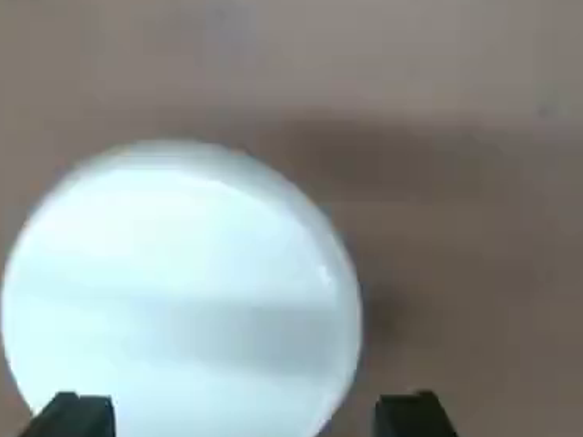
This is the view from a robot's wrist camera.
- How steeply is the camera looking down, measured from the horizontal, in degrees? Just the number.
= 74
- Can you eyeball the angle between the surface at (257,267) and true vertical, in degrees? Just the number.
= 87
